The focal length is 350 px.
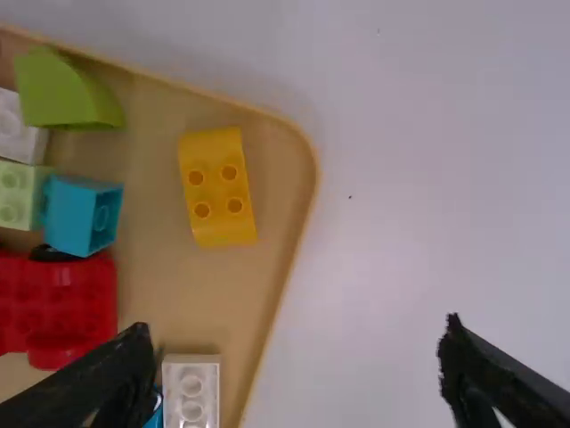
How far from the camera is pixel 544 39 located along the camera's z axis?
192 millimetres

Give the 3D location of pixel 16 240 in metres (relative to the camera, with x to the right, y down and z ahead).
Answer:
(-0.149, 0.012, 0.185)

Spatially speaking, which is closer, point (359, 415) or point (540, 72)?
point (540, 72)

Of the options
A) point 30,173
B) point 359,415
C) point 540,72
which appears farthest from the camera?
point 359,415

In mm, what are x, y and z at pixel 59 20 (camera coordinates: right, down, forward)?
(-118, -99, 174)

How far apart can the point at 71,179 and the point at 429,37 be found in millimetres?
202

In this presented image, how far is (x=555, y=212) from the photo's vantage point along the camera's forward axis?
211 mm

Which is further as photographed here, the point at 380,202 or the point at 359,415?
the point at 359,415

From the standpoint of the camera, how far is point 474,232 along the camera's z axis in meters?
0.209

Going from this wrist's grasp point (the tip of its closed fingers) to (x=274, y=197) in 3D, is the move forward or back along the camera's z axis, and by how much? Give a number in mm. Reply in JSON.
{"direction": "forward", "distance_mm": 99}

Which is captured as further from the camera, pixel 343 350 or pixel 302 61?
pixel 343 350

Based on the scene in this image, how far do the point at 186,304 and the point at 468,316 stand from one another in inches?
6.85

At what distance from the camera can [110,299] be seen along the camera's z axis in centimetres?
18.0

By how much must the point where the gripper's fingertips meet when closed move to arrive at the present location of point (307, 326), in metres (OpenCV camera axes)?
(0.009, 0.032, 0.118)

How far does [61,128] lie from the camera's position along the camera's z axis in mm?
174

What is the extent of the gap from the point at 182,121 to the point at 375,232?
4.90 inches

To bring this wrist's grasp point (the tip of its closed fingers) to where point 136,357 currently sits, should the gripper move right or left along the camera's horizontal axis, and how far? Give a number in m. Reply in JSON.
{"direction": "left", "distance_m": 0.037}

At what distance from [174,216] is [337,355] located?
13.0cm

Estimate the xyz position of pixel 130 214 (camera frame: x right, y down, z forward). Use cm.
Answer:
(-8.9, -0.2, 19.1)

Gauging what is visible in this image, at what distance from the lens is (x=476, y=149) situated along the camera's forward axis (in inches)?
7.89

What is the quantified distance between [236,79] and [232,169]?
5.1cm

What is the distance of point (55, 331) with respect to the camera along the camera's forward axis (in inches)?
6.85

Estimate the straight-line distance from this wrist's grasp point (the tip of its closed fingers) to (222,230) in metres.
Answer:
0.093

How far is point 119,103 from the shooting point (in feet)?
0.588

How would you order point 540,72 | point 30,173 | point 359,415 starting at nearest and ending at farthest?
point 30,173
point 540,72
point 359,415

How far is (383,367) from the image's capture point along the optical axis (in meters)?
0.221

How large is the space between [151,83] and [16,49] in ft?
0.211
